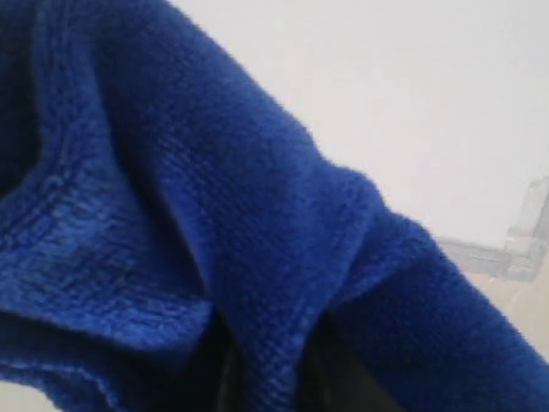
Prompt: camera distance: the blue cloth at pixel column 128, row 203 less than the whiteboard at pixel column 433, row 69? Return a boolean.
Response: true

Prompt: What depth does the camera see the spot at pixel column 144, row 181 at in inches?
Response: Somewhere near 4 inches.

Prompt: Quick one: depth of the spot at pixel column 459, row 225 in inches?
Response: 13 inches.

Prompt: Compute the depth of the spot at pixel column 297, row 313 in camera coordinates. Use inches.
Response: 3 inches.

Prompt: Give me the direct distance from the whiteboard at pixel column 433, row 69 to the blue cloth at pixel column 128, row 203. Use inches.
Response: 9 inches

